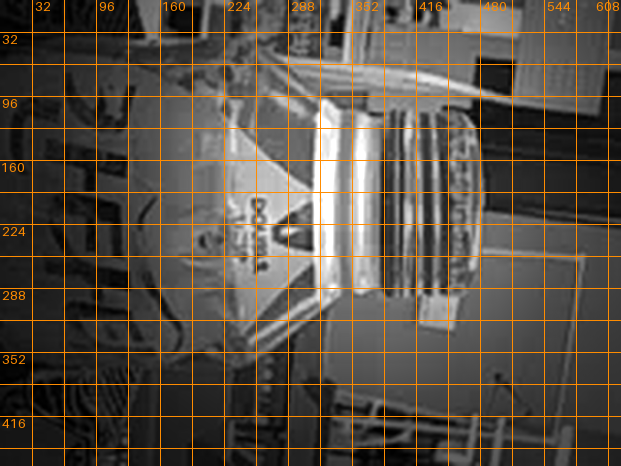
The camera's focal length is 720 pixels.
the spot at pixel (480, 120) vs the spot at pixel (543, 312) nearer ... the spot at pixel (480, 120)
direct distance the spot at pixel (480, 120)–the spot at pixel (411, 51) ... 0.74 m
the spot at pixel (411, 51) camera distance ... 2.20 m
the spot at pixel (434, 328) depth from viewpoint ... 2.40 m
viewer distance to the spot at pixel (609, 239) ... 2.24 m
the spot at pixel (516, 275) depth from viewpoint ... 2.32 m
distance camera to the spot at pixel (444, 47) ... 2.26 m
